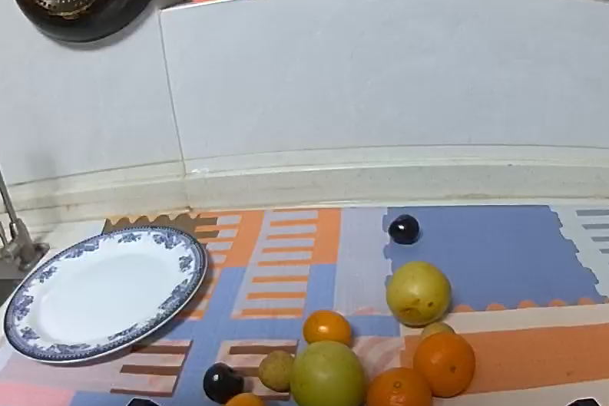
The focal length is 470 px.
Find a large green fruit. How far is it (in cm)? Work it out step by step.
Position in the image: (328, 375)
Endpoints: (289, 379), (365, 379)
Apparent size = 365 - 289 = 76 px
Real size: about 4.7 cm
Depth = focal length * real size / apparent size = 470 * 4.7 / 76 = 29.1 cm
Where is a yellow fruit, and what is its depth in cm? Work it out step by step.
Position in the image: (418, 292)
Endpoints: (386, 293), (450, 293)
Apparent size = 450 - 386 = 64 px
Real size: about 4.8 cm
Depth = focal length * real size / apparent size = 470 * 4.8 / 64 = 35.2 cm
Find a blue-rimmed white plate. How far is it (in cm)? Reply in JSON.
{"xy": [107, 292], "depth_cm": 41.8}
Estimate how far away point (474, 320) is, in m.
0.370
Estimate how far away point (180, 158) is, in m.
0.541
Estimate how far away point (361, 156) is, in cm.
54.1
